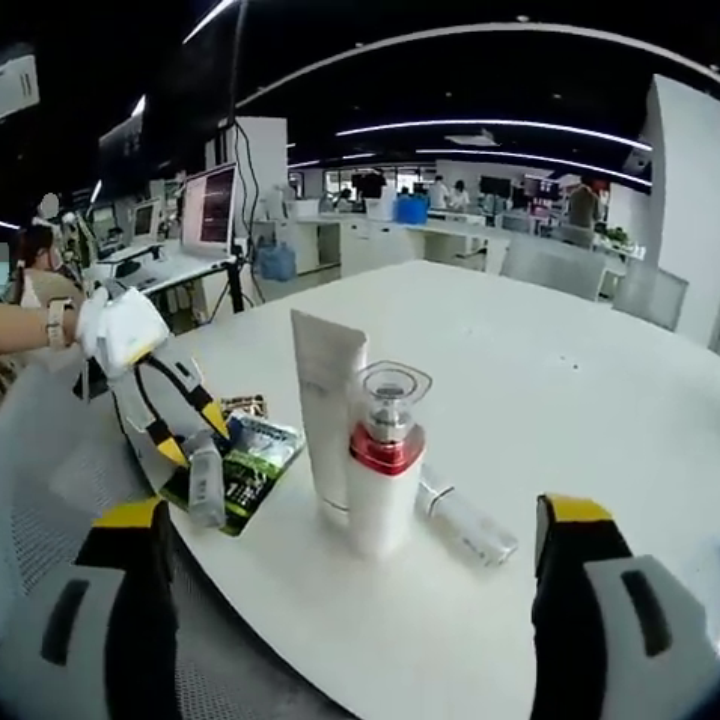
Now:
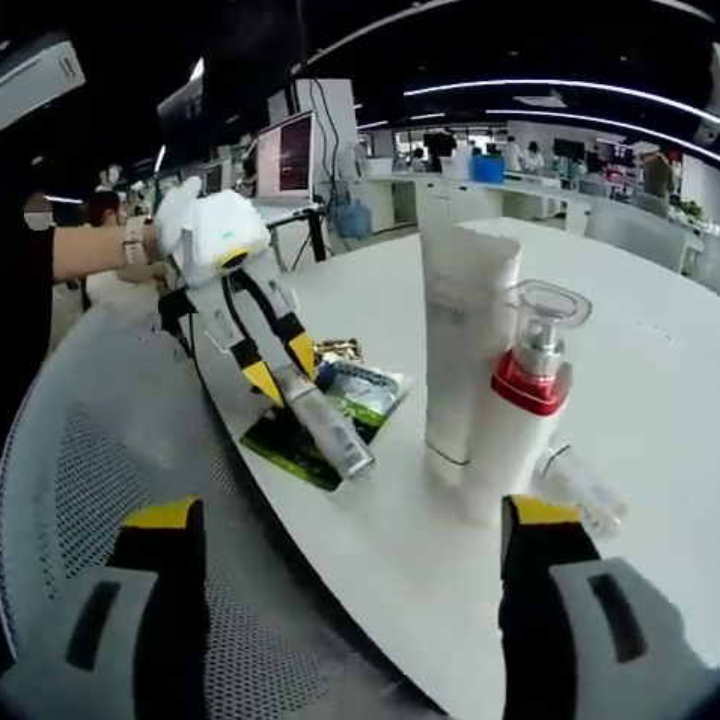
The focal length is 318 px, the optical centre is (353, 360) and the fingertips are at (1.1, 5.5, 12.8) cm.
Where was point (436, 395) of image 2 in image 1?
[314, 455]
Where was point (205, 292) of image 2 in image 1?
[121, 383]
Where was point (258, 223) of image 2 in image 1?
[158, 325]
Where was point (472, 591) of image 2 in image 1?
[367, 616]
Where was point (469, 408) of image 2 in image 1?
[340, 467]
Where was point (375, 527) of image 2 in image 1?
[280, 565]
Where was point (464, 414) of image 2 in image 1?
[338, 472]
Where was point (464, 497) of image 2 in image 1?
[354, 537]
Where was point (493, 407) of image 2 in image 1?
[353, 469]
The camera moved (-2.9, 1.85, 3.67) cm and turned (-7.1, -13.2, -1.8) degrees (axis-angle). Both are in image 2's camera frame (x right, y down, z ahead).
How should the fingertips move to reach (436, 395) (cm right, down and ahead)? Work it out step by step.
In image 1: (314, 455)
Lens distortion: small
Corrected for the turn = (314, 455) rotated by (7.1, 13.2, 1.8) degrees = (385, 413)
Shift in x = 385 - 436 = -51 px
Pixels from centre = 385 - 353 = 32 px
Depth = (focal length * move right - pixels from centre * move ahead) / shift = (318 * (-2.9) - 32 * 3.67) / (-51) = (-922.2 - 117.44) / (-51) = -1039.64 / (-51) = 20.4 cm
Right of the camera = (x - centre x) * depth / focal length = (436 - 353) * 20.4 / 318 = 5.3 cm
Down from the camera = (y - centre y) * depth / focal length = (395 - 360) * 20.4 / 318 = 2.2 cm
From the fingertips = (right, down, depth) - fingertips = (5.3, 2.2, 20.4) - (1.1, 5.5, 12.8) = (4.2, -3.3, 7.6) cm
If I closed now, would that point be between the fingertips? no
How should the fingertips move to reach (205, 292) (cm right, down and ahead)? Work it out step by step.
In image 1: (121, 383)
Lens distortion: too large to triangulate
Estimated depth: about 24.4 cm
Right of the camera: about -12.5 cm
Down from the camera: about -5.7 cm
From the fingertips = (right, down, depth) - fingertips = (-12.5, -5.7, 24.4) - (1.1, 5.5, 12.8) = (-13.6, -11.2, 11.6) cm
If I closed now, would that point be between the fingertips? no
